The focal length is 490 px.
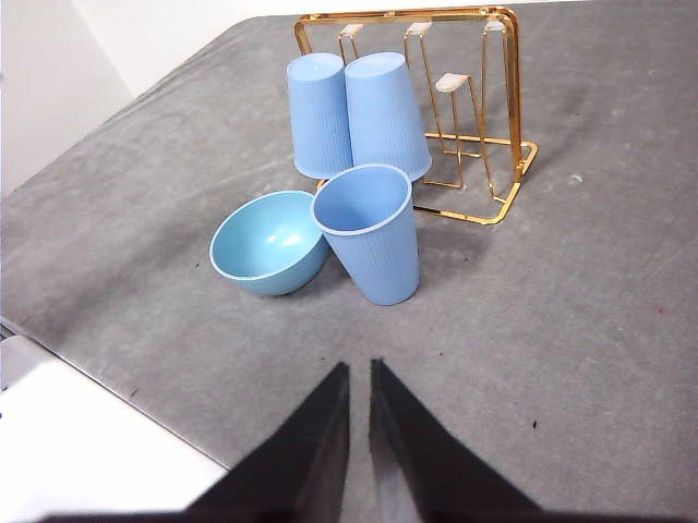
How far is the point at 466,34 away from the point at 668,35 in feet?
0.889

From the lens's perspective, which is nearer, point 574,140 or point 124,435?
point 124,435

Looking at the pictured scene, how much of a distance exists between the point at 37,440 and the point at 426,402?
359 millimetres

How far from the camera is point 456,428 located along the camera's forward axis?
0.353 m

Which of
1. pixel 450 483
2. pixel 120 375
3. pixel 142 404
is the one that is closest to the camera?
pixel 450 483

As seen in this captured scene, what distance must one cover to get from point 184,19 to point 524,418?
1267 mm

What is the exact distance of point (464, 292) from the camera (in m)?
0.433

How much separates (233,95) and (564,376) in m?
0.709

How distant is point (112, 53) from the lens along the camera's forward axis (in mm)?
1484

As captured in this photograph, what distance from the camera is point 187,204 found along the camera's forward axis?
65.4cm

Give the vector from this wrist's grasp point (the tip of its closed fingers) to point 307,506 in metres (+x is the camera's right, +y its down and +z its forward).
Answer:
(-0.008, 0.006, -0.051)

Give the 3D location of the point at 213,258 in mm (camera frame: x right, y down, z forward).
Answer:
(-138, -1, 469)

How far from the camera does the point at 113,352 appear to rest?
503 mm

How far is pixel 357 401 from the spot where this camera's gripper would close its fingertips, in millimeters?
279

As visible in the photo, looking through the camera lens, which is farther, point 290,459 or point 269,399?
point 269,399

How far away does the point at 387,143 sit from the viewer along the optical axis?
1.526 feet

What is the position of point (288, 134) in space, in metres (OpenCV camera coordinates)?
(-0.099, -0.180, 0.705)

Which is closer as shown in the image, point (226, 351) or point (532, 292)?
point (532, 292)

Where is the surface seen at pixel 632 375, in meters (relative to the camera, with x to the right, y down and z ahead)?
(0.191, 0.081, 0.345)

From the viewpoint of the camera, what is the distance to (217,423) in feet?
1.350

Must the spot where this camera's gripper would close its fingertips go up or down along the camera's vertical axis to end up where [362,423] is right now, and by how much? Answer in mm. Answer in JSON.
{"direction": "down", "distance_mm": 95}

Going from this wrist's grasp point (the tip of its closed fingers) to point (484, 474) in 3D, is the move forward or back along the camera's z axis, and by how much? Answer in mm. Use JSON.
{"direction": "back", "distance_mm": 49}

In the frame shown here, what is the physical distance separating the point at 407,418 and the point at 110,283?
57.6 centimetres

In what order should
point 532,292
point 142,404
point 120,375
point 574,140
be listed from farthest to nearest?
point 574,140 → point 120,375 → point 142,404 → point 532,292

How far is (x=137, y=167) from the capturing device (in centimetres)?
76.2

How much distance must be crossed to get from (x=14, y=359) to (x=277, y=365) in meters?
0.321

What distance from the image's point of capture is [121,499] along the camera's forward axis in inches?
15.32
